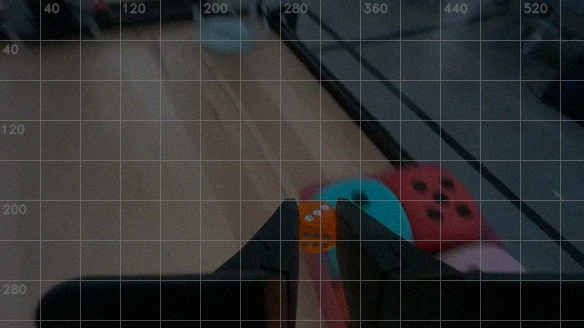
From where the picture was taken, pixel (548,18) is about 216 cm away.
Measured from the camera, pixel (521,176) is 159 cm away.
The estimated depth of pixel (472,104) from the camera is 192 cm.
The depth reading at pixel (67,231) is 30 cm.
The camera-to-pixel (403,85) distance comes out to 196 cm.
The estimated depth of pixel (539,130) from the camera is 184 cm.
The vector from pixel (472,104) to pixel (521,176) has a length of 57 cm.
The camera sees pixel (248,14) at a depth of 60 cm.
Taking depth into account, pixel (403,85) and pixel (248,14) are 161 cm apart.
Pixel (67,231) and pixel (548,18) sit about 304 cm from each other.
